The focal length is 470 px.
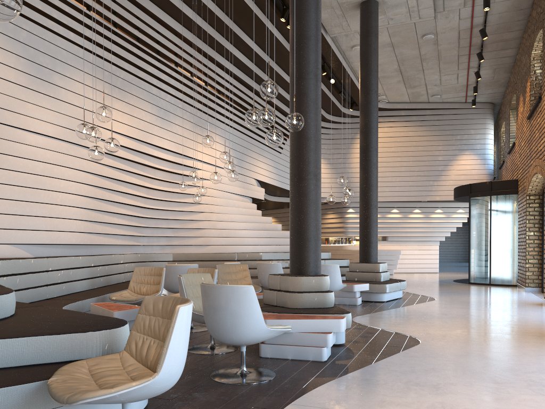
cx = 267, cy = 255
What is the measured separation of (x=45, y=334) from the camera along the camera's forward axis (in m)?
2.66

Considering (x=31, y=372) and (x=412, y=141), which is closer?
(x=31, y=372)

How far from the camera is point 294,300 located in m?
5.20

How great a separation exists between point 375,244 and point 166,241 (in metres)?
4.36

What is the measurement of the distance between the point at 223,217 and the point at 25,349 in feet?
26.9

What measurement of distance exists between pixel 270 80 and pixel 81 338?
2652 mm

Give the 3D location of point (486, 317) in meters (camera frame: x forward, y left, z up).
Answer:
(6.92, -3.24, -0.91)

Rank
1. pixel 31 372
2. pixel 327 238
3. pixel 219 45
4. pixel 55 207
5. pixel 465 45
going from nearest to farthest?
pixel 31 372 < pixel 55 207 < pixel 219 45 < pixel 465 45 < pixel 327 238

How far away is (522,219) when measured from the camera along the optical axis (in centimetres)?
1124

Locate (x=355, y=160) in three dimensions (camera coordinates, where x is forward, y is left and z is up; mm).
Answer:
(17349, -3281, 3500)

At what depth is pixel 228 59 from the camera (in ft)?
36.0

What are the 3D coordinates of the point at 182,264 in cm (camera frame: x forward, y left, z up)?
(762, 137, -16)

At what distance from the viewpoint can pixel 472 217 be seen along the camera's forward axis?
12.9 m

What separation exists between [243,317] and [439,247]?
104 ft

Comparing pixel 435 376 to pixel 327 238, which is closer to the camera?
pixel 435 376

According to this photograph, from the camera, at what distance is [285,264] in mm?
10826

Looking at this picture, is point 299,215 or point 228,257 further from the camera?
point 228,257

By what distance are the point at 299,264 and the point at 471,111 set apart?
1415 centimetres

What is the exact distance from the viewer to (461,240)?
106 feet

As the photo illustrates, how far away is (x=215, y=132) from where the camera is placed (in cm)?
1058

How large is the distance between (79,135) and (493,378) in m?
4.40

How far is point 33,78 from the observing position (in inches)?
238

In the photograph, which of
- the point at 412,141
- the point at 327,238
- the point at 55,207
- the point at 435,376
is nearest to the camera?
the point at 435,376
